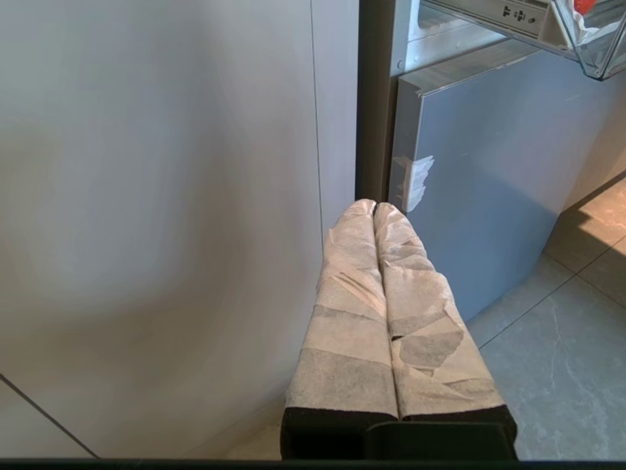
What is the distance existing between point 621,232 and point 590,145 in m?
0.646

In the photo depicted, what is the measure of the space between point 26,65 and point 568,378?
1.253 m

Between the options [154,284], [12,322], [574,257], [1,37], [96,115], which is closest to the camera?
[1,37]

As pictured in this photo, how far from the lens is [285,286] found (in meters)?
0.727

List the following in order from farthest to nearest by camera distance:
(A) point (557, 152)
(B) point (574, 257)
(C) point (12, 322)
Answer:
(B) point (574, 257)
(A) point (557, 152)
(C) point (12, 322)

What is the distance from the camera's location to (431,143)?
0.593 m

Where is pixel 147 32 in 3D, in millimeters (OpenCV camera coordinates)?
(-144, -175, 379)

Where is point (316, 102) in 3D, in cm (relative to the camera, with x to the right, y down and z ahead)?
(0.4, -16.7, 53.9)

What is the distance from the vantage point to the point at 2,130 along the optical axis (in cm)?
36.2

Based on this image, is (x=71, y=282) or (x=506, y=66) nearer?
(x=71, y=282)

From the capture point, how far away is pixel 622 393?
1036 millimetres

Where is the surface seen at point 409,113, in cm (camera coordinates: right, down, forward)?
(12.8, -16.1, 56.3)

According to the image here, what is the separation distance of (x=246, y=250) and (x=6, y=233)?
0.283 m

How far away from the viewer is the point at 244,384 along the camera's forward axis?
33.02 inches

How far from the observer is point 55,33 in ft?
1.124

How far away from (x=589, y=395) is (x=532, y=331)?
204 millimetres

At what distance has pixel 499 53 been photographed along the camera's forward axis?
0.618m

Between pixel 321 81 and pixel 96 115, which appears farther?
pixel 321 81

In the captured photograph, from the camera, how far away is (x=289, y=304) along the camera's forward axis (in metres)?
0.768

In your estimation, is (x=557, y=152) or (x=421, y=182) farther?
(x=557, y=152)

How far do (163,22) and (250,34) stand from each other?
86mm

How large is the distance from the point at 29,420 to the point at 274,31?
1.847 feet

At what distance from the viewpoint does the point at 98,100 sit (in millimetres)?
389
